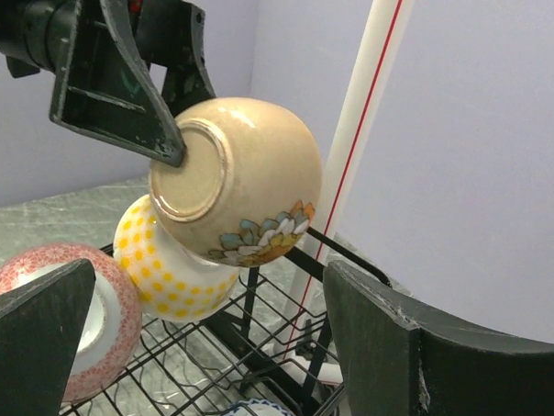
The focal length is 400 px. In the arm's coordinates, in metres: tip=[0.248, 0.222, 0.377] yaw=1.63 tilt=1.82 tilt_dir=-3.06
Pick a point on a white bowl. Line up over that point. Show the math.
White bowl: pixel (185, 285)
Spot straight below the gripper: below the image
Error right in the image ≈ -0.012 m
Error up in the image ≈ 0.111 m
Image right, in the arm's axes = (cos(yaw), sin(yaw)) = (cos(1.63), sin(1.63)) = (-0.059, 0.998)
Image up, in the arm's axes = (-sin(yaw), cos(yaw)) = (-0.998, -0.059)
Move = error right × image right + error up × image up = -0.012 × (-0.059, 0.998) + 0.111 × (-0.998, -0.059) = (-0.110, -0.019) m
Goal = tip + move = (0.248, 0.222) + (-0.110, -0.019) = (0.138, 0.203) m
Length of the move = √((-0.110)² + (-0.019)²) = 0.112 m
Lined up already (within 0.02 m)? 0.112 ≥ 0.02, so no
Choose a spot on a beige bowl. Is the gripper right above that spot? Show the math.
Beige bowl: pixel (234, 201)
Spot straight below the gripper: below the image
Error right in the image ≈ 0.013 m
Error up in the image ≈ 0.070 m
Image right, in the arm's axes = (cos(yaw), sin(yaw)) = (cos(1.63), sin(1.63)) = (-0.059, 0.998)
Image up, in the arm's axes = (-sin(yaw), cos(yaw)) = (-0.998, -0.059)
Move = error right × image right + error up × image up = 0.013 × (-0.059, 0.998) + 0.070 × (-0.998, -0.059) = (-0.071, 0.009) m
Goal = tip + move = (0.248, 0.222) + (-0.071, 0.009) = (0.177, 0.231) m
Length of the move = √((-0.071)² + 0.009²) = 0.072 m
Lined up (within 0.02 m)? 0.072 ≥ 0.02, so no
